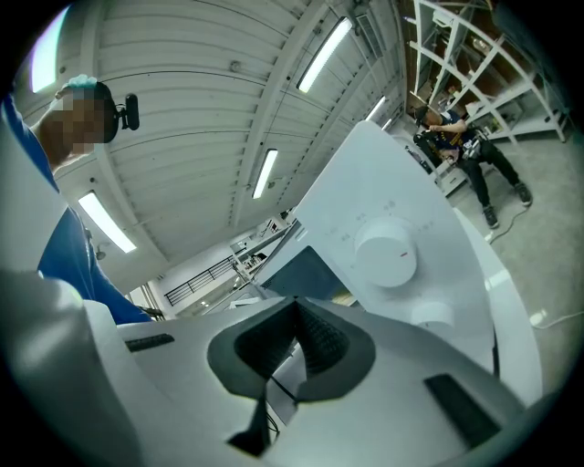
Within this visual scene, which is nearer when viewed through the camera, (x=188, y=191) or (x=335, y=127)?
(x=188, y=191)

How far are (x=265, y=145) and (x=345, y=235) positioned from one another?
2.647m

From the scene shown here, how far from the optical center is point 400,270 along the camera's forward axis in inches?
2.47

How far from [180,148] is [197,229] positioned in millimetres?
1917

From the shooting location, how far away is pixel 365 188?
7.3cm

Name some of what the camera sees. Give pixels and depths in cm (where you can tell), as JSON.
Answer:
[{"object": "dial", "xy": [386, 254], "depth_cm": 6.6}, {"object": "microwave control panel", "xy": [429, 211]}]

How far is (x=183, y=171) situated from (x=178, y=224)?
1152mm

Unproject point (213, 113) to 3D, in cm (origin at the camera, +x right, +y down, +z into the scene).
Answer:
(-91.3, -138.3, 116.2)

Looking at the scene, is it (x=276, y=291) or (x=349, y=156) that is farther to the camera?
(x=276, y=291)

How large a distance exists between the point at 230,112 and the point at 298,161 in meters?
2.291

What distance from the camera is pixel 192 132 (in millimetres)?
1181

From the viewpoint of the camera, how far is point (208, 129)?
4.206 feet

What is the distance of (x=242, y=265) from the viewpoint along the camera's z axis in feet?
8.922

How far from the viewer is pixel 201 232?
9.396 feet

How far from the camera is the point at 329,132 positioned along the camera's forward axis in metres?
2.722

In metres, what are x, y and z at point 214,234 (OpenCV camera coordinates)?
(-2.021, 0.050, 3.289)

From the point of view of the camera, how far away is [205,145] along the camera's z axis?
4.726 feet

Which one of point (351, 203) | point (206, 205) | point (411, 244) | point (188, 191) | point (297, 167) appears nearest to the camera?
point (411, 244)
